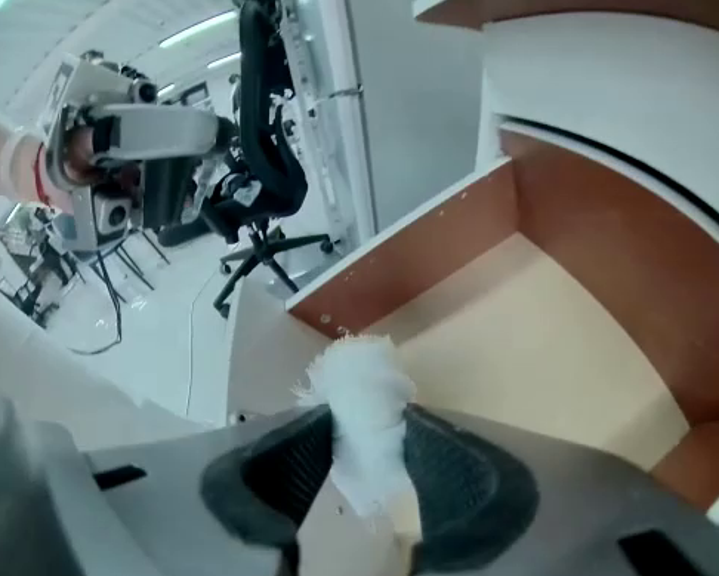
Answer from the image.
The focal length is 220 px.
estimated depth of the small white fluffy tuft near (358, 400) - 10.4 centimetres
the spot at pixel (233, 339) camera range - 14.9 centimetres
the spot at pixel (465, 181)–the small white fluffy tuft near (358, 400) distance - 20.3 centimetres
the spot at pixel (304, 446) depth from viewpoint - 8.2 centimetres
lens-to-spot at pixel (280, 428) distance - 7.8 centimetres
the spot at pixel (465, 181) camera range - 18.6 centimetres
